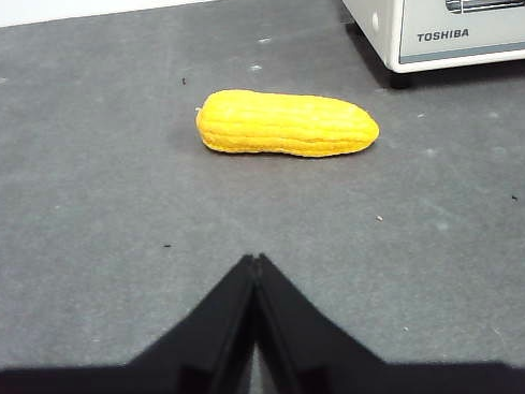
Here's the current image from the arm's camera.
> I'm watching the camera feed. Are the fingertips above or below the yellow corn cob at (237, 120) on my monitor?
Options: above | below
below
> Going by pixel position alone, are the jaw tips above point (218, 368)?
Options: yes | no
yes
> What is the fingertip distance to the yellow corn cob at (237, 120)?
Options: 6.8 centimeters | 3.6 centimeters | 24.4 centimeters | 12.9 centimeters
24.4 centimeters
